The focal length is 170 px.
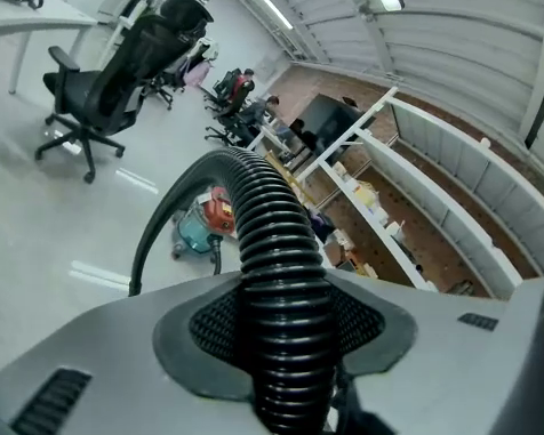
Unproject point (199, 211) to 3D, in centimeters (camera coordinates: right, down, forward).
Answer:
(-42.5, -2.6, 98.6)

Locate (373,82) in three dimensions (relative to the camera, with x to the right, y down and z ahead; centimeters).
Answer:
(161.7, -210.6, 197.0)

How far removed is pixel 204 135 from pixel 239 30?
3820mm

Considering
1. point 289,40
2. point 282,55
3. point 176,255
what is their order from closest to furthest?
point 176,255 < point 289,40 < point 282,55

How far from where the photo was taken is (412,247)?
1302mm

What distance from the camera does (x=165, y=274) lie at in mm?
959

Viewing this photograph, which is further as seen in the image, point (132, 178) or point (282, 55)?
point (282, 55)

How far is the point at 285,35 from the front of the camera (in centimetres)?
314.0

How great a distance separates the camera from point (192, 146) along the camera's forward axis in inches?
78.94

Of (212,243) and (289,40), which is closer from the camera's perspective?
(212,243)

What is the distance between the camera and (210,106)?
11.689ft

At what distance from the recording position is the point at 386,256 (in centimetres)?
144.9

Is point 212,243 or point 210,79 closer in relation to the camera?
point 212,243

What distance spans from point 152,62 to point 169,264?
3.808 ft

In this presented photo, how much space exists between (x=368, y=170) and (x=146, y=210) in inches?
84.81

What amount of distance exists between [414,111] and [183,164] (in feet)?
7.229

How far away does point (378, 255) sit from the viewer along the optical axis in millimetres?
1499

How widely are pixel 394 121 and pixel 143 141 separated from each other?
2536 millimetres

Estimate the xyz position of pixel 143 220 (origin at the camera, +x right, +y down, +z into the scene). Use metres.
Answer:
(-0.854, 0.049, 1.029)

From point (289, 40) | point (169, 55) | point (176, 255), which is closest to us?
point (169, 55)

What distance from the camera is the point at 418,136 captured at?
1177 millimetres

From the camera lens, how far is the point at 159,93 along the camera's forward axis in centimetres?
210.4

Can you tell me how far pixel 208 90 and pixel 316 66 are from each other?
3.158 metres
